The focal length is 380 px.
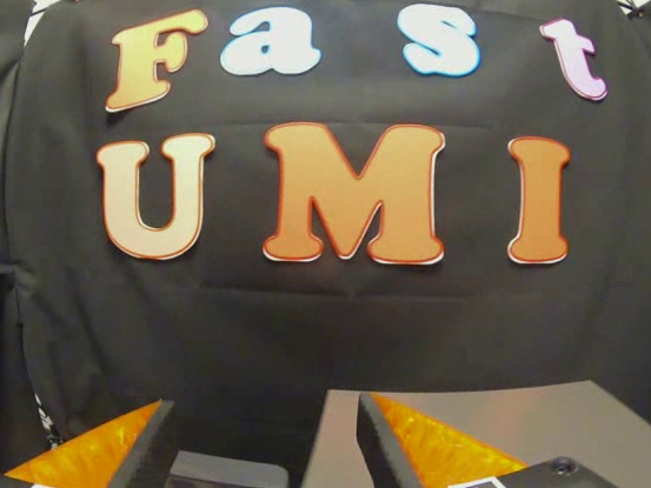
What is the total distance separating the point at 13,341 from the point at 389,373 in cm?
97.3

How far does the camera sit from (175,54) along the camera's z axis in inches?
30.93

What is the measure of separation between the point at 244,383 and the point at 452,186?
0.691 meters

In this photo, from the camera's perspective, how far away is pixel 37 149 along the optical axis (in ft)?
2.570

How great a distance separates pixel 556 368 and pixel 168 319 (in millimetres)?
977

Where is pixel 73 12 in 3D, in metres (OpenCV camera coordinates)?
(-0.759, -0.864, 0.770)

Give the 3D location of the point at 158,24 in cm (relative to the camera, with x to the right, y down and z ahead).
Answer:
(-42.3, -69.0, 78.1)

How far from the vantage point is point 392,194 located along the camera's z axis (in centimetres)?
77.9

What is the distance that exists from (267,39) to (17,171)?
776mm

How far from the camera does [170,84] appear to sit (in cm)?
79.3

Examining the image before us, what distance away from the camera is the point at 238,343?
81.7cm

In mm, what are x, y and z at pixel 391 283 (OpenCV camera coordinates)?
(141, 96, 791)

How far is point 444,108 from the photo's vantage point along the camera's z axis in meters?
0.761

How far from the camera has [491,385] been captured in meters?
0.789

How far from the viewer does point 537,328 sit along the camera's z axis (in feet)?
2.547

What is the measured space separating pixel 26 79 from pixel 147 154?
22.11 inches

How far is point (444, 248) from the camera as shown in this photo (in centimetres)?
78.0

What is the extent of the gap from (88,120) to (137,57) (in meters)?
0.237
